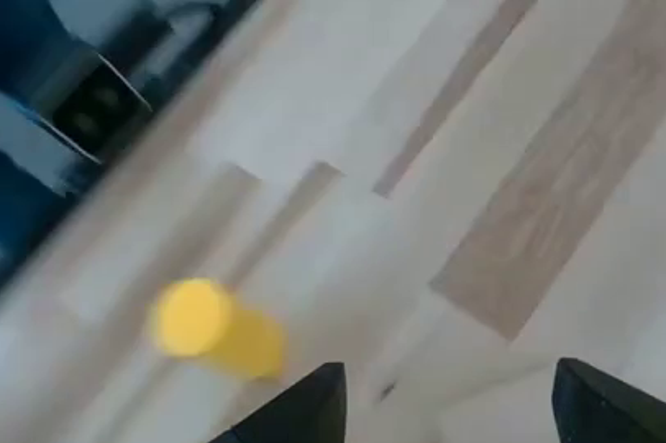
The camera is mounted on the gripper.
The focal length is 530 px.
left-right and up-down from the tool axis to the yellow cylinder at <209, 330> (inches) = left by 3.1, then down by 0.9
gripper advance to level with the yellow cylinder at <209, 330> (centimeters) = 7.8
